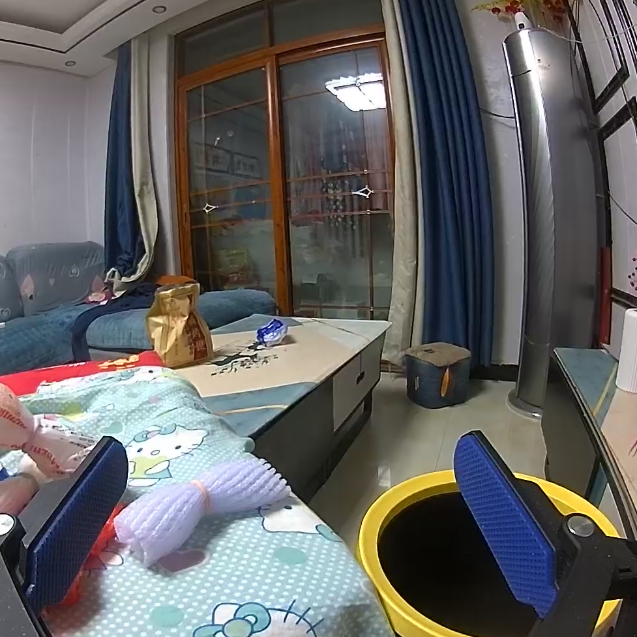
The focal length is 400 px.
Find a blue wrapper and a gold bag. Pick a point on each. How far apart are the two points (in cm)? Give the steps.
Blue wrapper: pixel (272, 331), depth: about 141.8 cm
Gold bag: pixel (178, 334), depth: about 117.9 cm
Difference across the image: about 27.5 cm
Depth difference = 141.8 - 117.9 = 23.9 cm
Total distance = sqrt(difference across the image^2 + depth difference^2) = sqrt(27.5^2 + 23.9^2) = 36.4 cm
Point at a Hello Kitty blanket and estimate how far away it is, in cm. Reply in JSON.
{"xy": [261, 625], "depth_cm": 19.3}
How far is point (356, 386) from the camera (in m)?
1.447
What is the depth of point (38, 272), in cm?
259.1
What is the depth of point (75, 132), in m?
3.066
